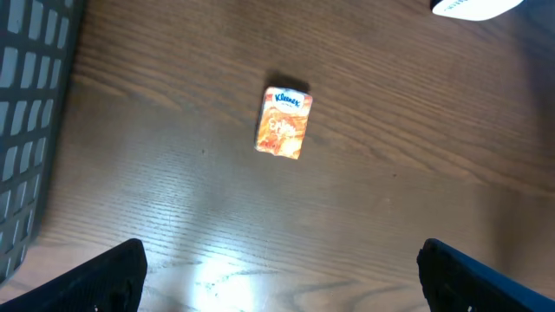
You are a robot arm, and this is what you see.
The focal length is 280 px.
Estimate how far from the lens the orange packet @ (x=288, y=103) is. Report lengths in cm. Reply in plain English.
From the lens, the orange packet @ (x=288, y=103) is about 31.1 centimetres away.
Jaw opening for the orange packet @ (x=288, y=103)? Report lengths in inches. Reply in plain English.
From the image, the width of the orange packet @ (x=288, y=103) is estimated at 2.0 inches.
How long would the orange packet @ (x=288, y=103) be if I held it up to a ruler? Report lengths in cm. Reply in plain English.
Based on the photo, the length of the orange packet @ (x=288, y=103) is estimated at 7.4 centimetres.
